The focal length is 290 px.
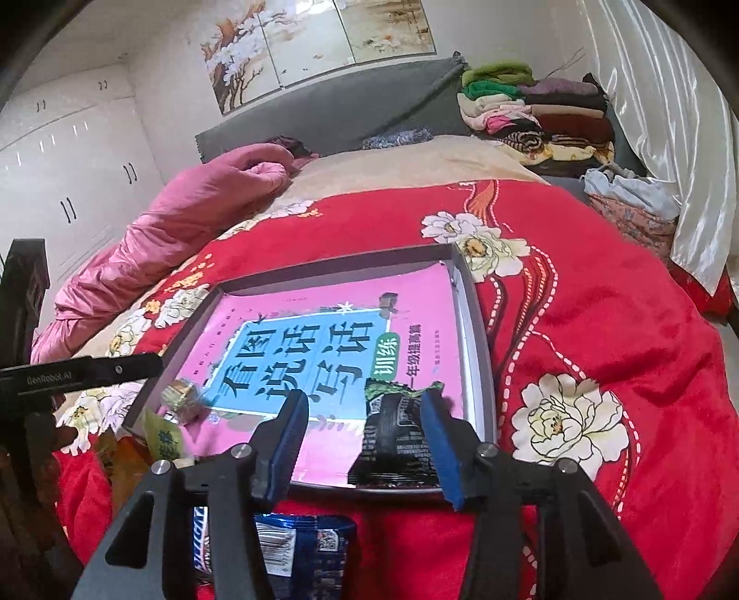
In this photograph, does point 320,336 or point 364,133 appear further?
point 364,133

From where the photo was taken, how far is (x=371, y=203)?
1.691ft

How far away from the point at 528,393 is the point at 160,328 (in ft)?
1.415

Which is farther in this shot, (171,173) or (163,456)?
(171,173)

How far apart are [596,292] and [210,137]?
8.754ft

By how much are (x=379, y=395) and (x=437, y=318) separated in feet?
0.306

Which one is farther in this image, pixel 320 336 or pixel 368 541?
pixel 320 336

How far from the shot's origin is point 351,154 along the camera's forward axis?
4.744ft

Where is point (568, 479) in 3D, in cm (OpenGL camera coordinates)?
(5.6, -4.4, -5.5)

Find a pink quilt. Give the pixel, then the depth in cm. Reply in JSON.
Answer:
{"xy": [176, 222], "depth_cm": 62.3}

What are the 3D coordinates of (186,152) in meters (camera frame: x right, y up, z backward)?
(-1.682, 1.598, -1.900)

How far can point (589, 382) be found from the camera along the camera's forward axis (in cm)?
15.2

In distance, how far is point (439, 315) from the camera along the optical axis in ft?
0.754

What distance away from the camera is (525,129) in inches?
41.03

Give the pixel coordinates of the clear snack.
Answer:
(180, 397)

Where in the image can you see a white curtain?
[670,116]

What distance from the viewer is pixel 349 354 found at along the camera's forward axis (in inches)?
8.96

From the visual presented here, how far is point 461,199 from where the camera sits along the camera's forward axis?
0.447m

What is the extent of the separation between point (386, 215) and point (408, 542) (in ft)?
1.455

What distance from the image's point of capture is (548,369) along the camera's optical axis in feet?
0.547
